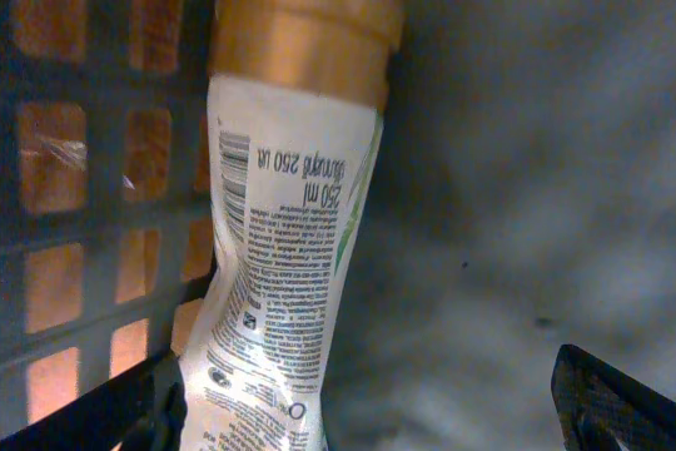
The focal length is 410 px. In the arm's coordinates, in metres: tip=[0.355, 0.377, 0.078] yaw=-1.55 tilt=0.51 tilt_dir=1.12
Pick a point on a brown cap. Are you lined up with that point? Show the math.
Brown cap: pixel (312, 45)
Going straight down, the gripper lands at: (437, 288)
Offset right in the picture ≈ -0.019 m
Offset up in the picture ≈ 0.073 m
Picture right, in the arm's axes = (cos(yaw), sin(yaw)) = (cos(-1.55), sin(-1.55)) = (0.021, -1.000)
Picture up, in the arm's axes = (-sin(yaw), cos(yaw)) = (1.000, 0.021)
Move = offset right × picture right + offset up × picture up = -0.019 × (0.021, -1.000) + 0.073 × (1.000, 0.021) = (0.073, 0.021) m
New position = tip + move = (0.355, 0.377) + (0.073, 0.021) = (0.428, 0.398) m
Length of the move = √(0.073² + 0.021²) = 0.076 m
Lined up (within 0.02 m)? 0.076 ≥ 0.02, so no
